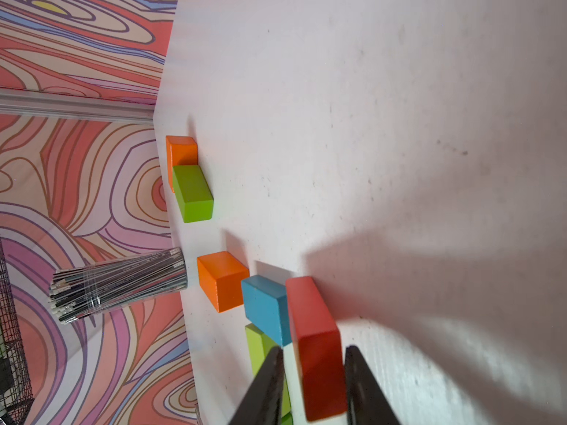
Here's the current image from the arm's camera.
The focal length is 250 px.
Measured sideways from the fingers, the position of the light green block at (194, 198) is 13cm left.
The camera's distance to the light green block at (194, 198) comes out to 27cm.
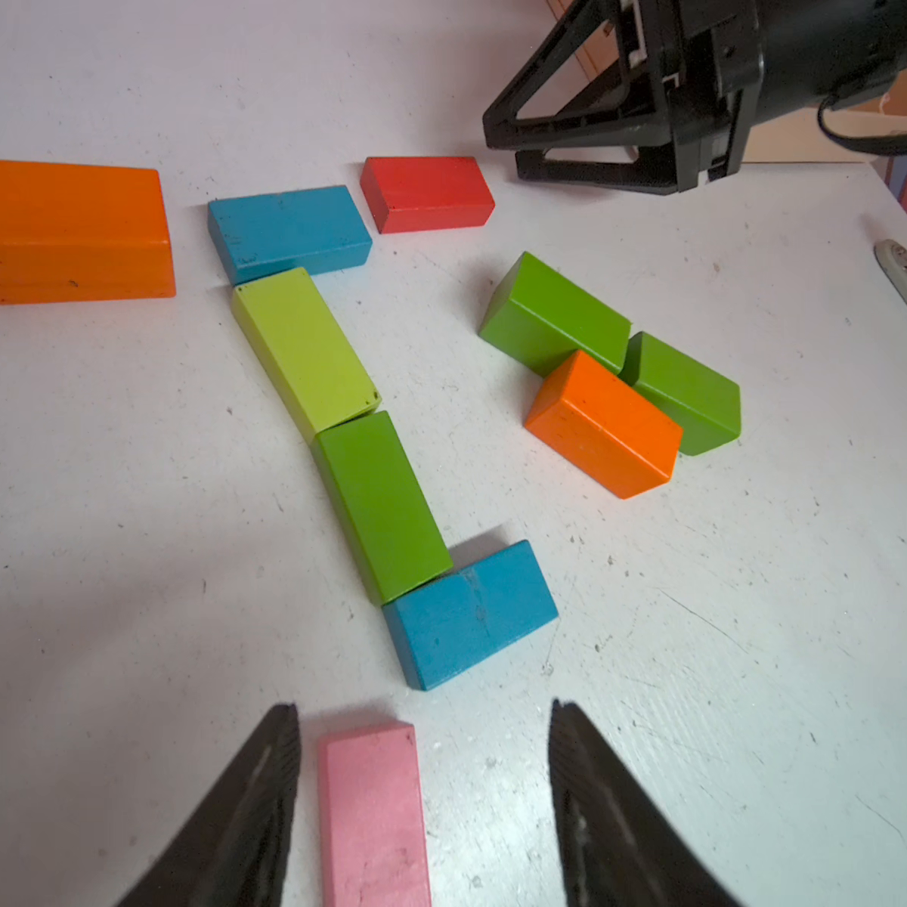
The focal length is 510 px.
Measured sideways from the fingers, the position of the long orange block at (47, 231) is 11cm left.
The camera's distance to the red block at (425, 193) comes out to 23cm.
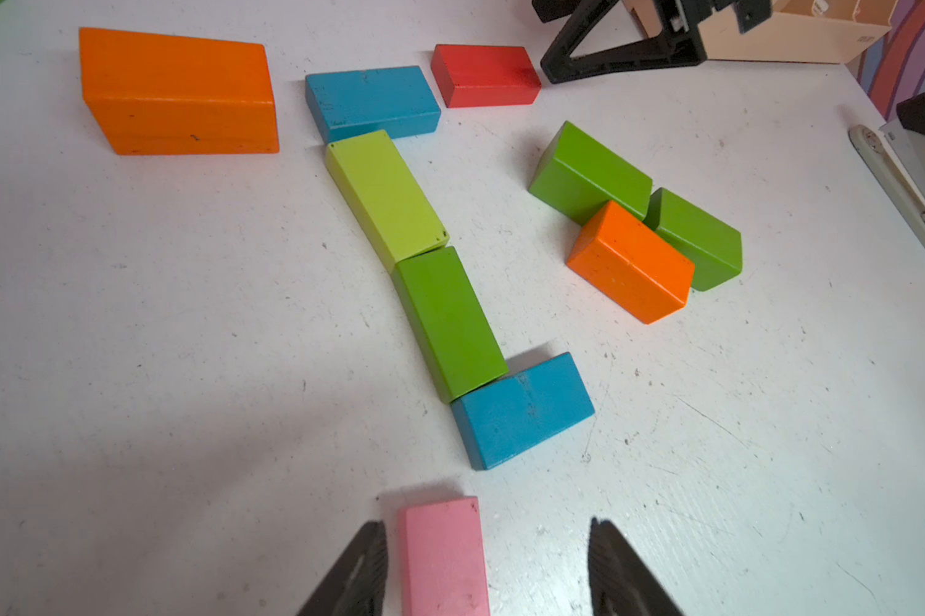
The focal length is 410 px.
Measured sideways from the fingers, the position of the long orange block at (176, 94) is 11cm left.
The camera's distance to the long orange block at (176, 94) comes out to 15cm.
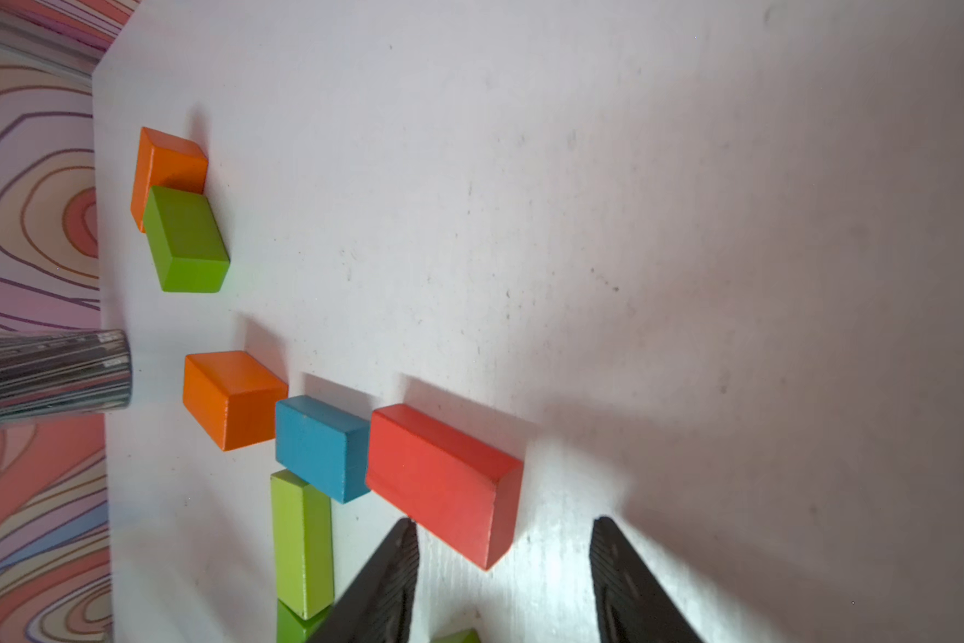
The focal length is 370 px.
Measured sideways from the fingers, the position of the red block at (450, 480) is 2cm left.
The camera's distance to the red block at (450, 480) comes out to 12cm.
